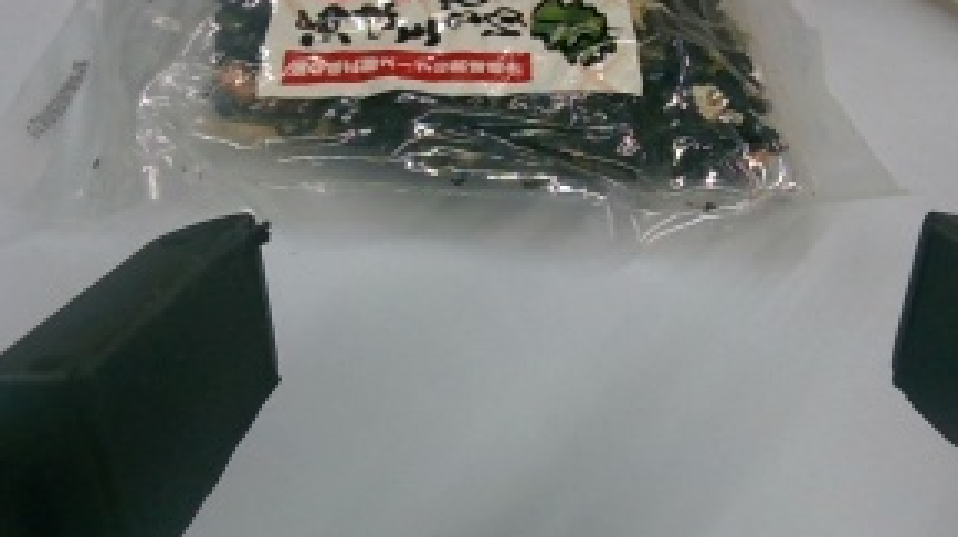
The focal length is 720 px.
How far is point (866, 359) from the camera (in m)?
0.215
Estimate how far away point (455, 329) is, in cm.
20.3
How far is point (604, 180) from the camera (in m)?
0.217
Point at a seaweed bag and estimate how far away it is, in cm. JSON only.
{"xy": [455, 38], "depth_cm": 23.4}
